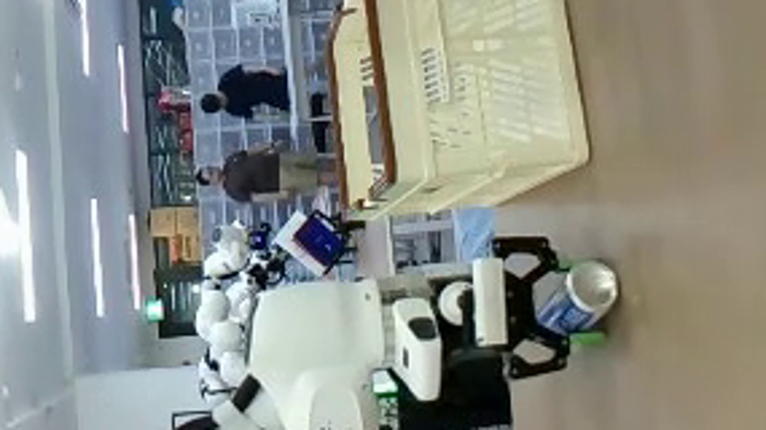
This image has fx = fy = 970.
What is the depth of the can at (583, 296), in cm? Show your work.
Physical size ≈ 7.5 cm
Opposite edges: (557, 330), (607, 266)
Size in the image = √((607 − 557)² + (330 − 266)²) = 81 px
Distance from the camera = focal length × physical size / size in the image = 970 × 7.5 / 81 = 89.8 cm
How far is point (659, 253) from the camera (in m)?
0.744
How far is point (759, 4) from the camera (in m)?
0.547
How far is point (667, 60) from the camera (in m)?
0.701
